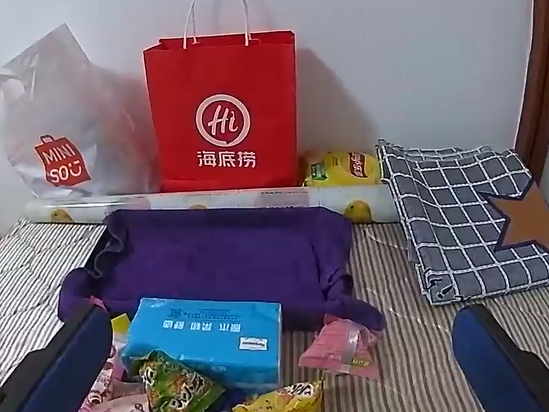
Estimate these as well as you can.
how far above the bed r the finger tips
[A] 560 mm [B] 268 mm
B

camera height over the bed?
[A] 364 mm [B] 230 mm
A

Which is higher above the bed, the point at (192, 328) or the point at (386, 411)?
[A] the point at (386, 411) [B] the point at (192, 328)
B

